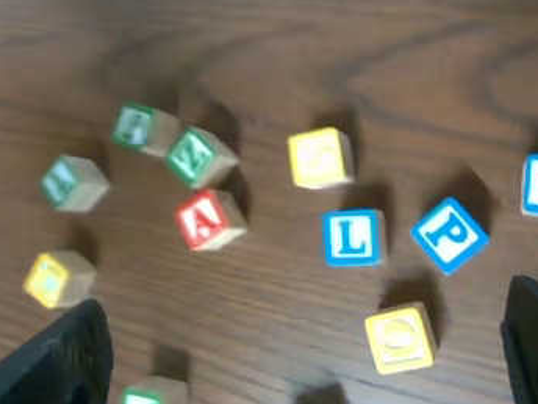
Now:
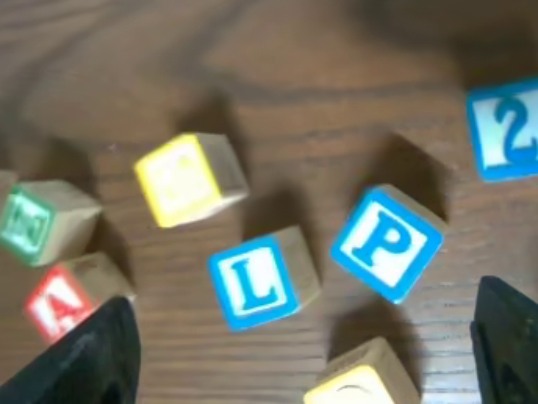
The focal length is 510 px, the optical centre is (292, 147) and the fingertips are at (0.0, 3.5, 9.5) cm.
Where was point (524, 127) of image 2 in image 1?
out of view
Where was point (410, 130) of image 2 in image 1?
[481, 169]
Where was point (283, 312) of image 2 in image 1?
[367, 261]
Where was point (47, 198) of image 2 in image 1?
[211, 142]
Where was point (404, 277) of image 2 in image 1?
[456, 259]
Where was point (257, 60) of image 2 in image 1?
[386, 92]
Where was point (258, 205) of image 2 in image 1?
[358, 190]
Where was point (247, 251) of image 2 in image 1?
[353, 215]
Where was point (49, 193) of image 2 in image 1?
[211, 140]
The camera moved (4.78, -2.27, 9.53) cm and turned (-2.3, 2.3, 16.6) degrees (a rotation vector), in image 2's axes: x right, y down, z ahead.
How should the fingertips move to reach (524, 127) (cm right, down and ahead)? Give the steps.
Same point in image 1: out of view, so can't triangulate
Depth ≈ 16.3 cm
Right of the camera = (x − centre x) × depth ÷ focal length = (524 − 292) × 16.3 ÷ 510 = 7.4 cm
Down from the camera = (y − centre y) × depth ÷ focal length = (127 − 147) × 16.3 ÷ 510 = -0.6 cm
Offset = (right, down, depth) − fingertips = (7.4, -0.6, 16.3) − (0.0, 3.5, 9.5) = (7.4, -4.1, 6.8) cm
Between the fingers? no
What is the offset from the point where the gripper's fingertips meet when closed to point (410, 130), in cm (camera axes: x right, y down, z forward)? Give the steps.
Same point in image 1: (481, 169)
Lens distortion: small
Corrected for the turn = (481, 169) rotated by (2.3, -2.3, -16.6) degrees = (454, 97)
Shift in x = 454 − 410 = 44 px
Pixels from centre = 454 − 292 = 162 px
Depth = (focal length × move right − pixels from centre × move ahead) ÷ shift = (510 × 4.78 − 162 × 9.53) ÷ 44 = (2437.8 − 1543.86) ÷ 44 = 893.94 ÷ 44 = 20.3 cm
Right of the camera = (x − centre x) × depth ÷ focal length = (410 − 292) × 20.3 ÷ 510 = 4.7 cm
Down from the camera = (y − centre y) × depth ÷ focal length = (130 − 147) × 20.3 ÷ 510 = -0.7 cm
Offset = (right, down, depth) − fingertips = (4.7, -0.7, 20.3) − (0.0, 3.5, 9.5) = (4.7, -4.2, 10.8) cm
Between the fingers? no
